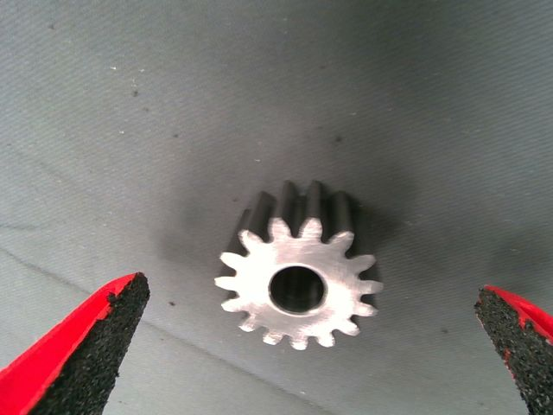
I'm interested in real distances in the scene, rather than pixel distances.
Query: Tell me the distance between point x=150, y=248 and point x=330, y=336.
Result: about 6.4 cm
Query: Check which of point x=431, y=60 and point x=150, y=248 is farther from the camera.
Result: point x=150, y=248
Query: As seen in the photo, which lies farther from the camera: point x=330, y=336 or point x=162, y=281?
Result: point x=162, y=281
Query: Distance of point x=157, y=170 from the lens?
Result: about 9.9 cm
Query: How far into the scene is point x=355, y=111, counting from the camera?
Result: about 8.6 cm
